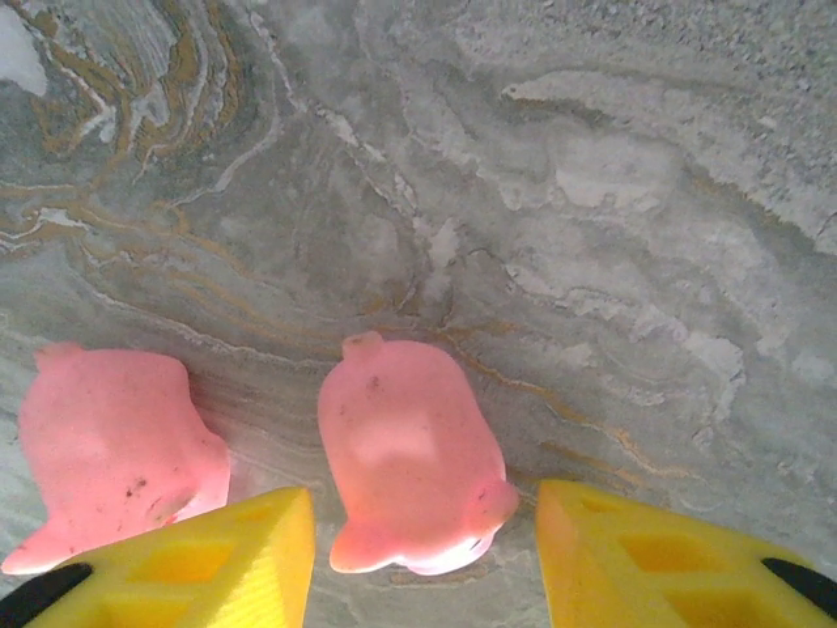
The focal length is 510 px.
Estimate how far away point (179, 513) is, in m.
0.09
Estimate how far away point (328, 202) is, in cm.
10.7
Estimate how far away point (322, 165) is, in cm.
10.7
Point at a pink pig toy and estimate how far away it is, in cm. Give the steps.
Location: (126, 461)
Edge pixels: (26, 456), (228, 480)
Size in pixels = sqrt((228 - 26)**2 + (480 - 456)**2) = 203 px
Real size ~ 3.6 cm
Distance = focal length * real size / size in pixels = 510 * 3.6 / 203 = 9.0 cm
